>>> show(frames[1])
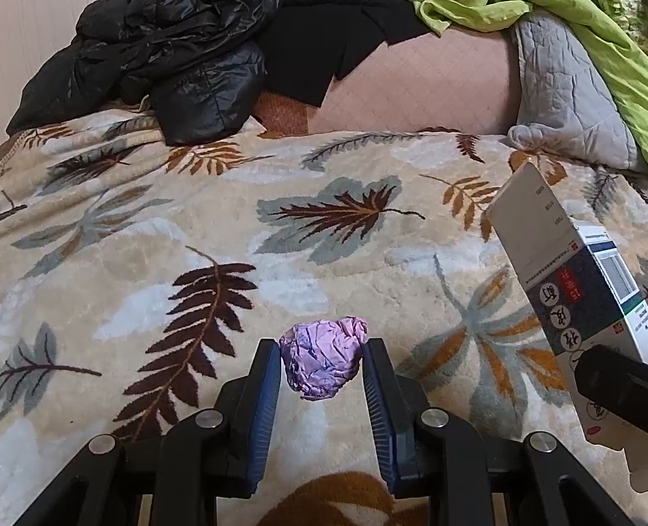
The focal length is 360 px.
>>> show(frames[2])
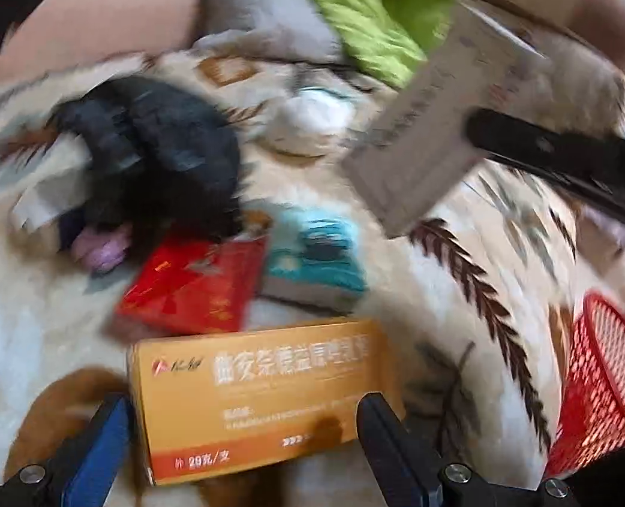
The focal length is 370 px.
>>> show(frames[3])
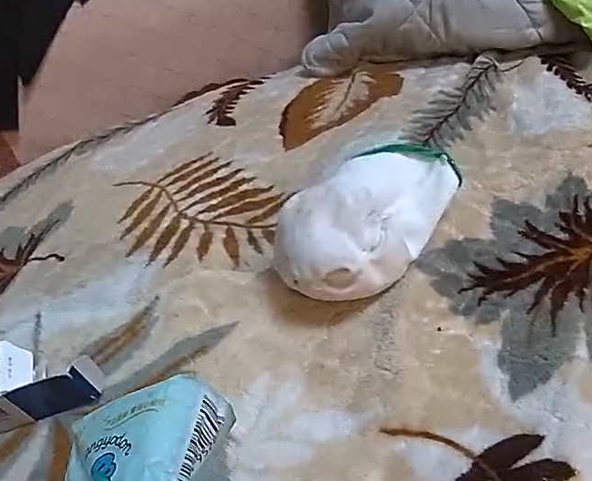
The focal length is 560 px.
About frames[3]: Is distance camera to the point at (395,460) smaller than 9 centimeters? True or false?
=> false
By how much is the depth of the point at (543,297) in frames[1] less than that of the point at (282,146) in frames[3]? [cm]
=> 30.3 centimeters
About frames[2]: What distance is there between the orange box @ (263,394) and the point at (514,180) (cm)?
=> about 56.4 centimeters
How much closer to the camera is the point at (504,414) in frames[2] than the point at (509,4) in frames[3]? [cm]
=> 29.5 centimeters
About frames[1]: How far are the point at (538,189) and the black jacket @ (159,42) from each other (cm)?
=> about 51.2 centimeters
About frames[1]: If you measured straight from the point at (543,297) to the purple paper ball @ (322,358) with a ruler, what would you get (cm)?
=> about 8.8 centimeters
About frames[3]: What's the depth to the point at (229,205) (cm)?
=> about 36.3 centimeters
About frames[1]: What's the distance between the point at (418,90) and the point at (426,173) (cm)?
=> about 22.1 centimeters
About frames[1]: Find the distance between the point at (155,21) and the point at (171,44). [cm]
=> about 7.1 centimeters
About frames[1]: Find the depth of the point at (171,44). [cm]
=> about 40.5 centimeters
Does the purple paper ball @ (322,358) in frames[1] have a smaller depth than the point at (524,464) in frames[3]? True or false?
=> true
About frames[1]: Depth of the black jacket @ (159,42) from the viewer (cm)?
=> about 40.3 centimeters
